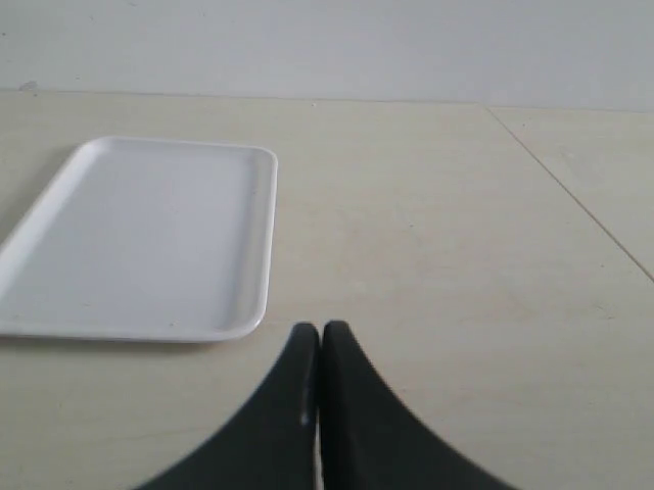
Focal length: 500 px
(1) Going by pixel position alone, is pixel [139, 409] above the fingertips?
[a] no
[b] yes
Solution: [a] no
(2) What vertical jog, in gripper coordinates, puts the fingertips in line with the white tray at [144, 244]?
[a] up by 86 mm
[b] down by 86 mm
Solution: [b] down by 86 mm
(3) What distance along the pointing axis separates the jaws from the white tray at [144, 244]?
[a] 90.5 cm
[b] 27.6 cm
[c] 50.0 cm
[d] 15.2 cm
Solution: [b] 27.6 cm
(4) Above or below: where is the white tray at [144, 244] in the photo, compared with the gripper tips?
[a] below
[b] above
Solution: [b] above
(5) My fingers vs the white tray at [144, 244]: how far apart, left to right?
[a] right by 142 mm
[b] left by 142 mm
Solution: [b] left by 142 mm
